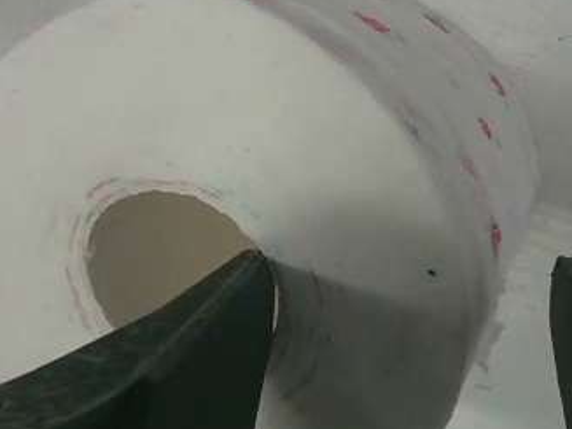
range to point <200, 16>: 13 cm
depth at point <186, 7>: 14 cm
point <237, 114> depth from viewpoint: 14 cm
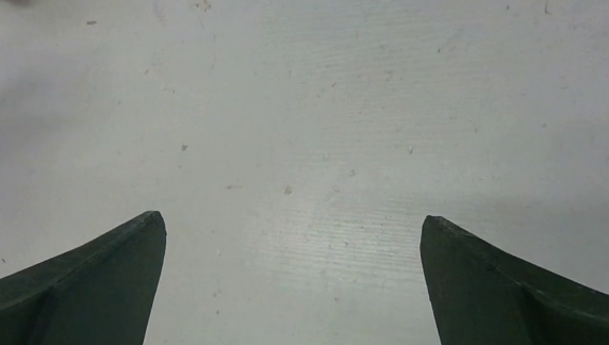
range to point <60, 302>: 8 cm
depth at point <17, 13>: 48 cm
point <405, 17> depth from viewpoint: 31 cm
